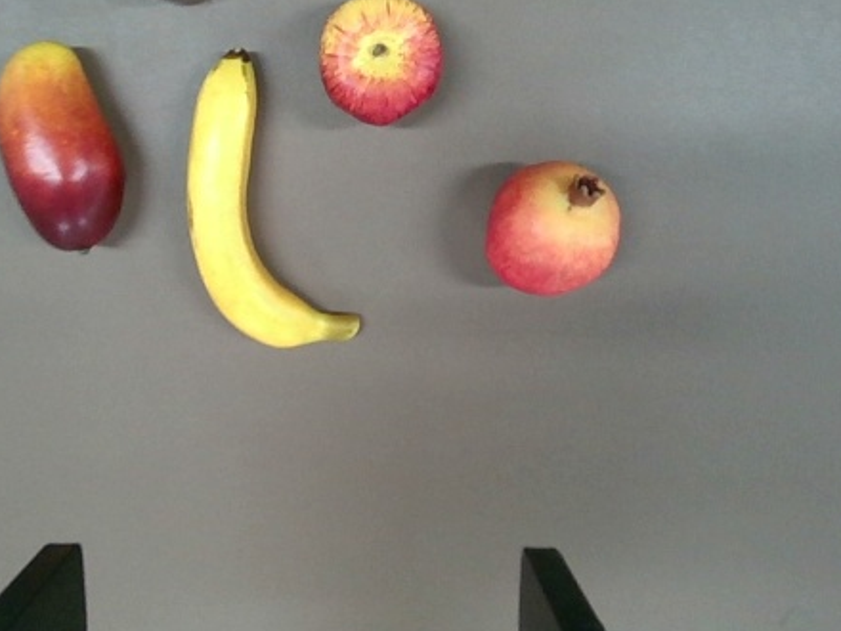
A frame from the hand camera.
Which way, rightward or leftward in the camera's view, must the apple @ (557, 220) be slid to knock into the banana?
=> Leftward.
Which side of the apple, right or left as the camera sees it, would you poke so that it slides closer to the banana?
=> Right.
